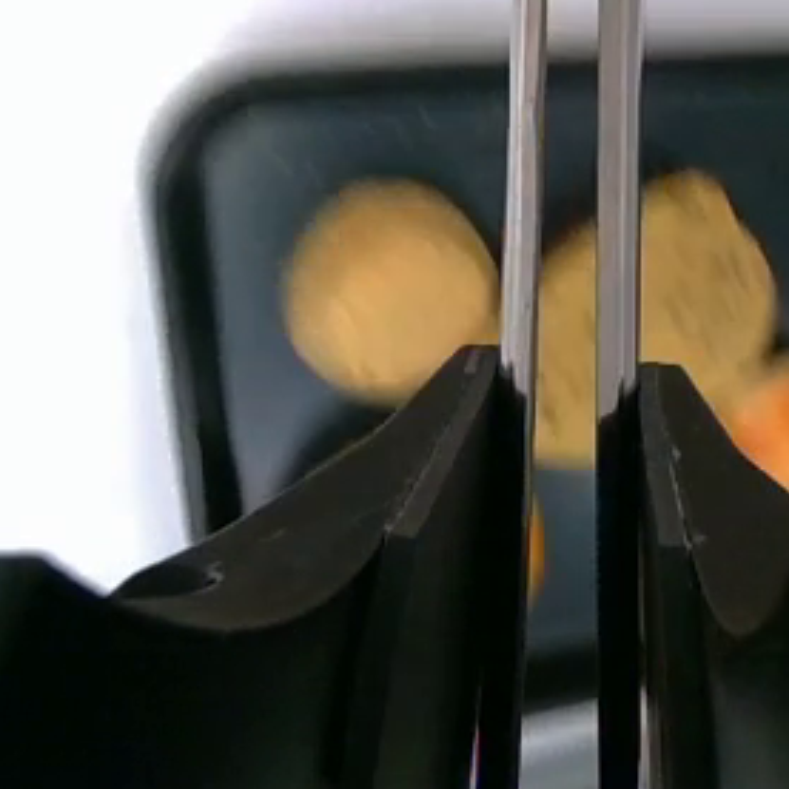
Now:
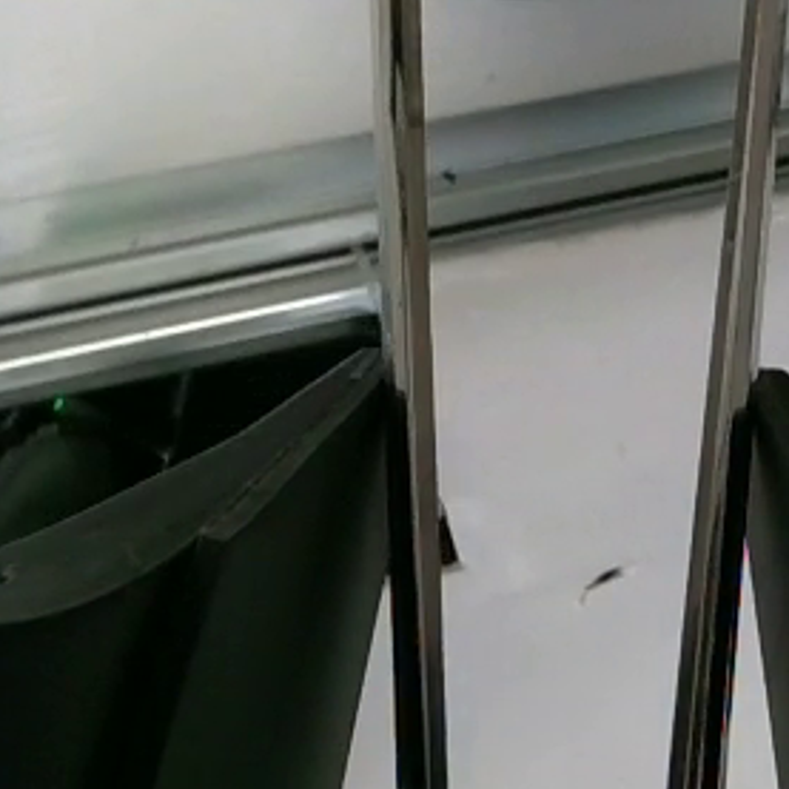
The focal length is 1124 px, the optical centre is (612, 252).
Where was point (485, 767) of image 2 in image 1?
out of view
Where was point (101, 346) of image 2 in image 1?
out of view
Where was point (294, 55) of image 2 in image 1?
out of view
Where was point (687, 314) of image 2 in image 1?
out of view
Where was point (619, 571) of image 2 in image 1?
out of view
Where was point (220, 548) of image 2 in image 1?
on the gripper
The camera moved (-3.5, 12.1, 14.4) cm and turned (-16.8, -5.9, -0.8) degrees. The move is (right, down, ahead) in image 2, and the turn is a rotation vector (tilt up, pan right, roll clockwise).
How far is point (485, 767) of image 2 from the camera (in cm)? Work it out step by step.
Same point in image 1: out of view, so can't triangulate
Depth ≈ 46.4 cm
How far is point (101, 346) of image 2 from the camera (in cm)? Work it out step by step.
Same point in image 1: out of view, so can't triangulate
Depth ≈ 33.2 cm
